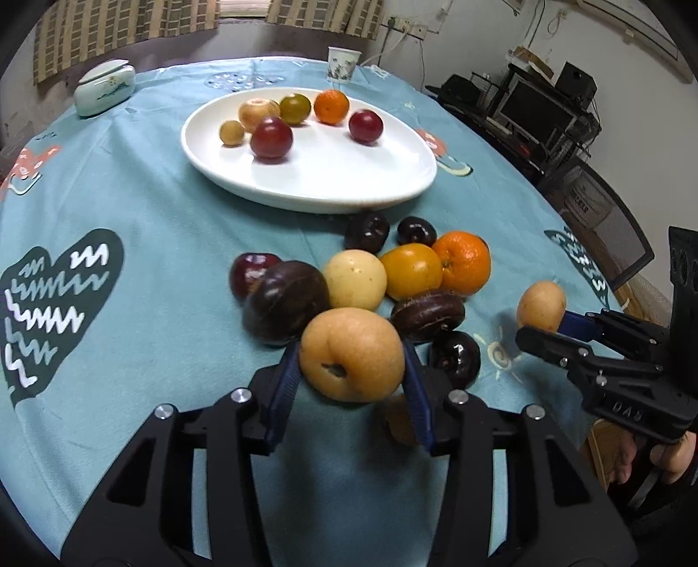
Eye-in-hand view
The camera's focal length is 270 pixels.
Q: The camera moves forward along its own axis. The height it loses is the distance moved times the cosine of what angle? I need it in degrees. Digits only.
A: 37
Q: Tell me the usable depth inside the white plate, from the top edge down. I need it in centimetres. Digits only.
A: 3.0
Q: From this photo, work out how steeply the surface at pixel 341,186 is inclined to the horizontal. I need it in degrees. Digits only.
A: 0
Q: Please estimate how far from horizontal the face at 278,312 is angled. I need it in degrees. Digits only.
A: 50
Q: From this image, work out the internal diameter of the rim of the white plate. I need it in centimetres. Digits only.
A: 24.3
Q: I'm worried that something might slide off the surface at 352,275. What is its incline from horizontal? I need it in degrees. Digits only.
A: 20
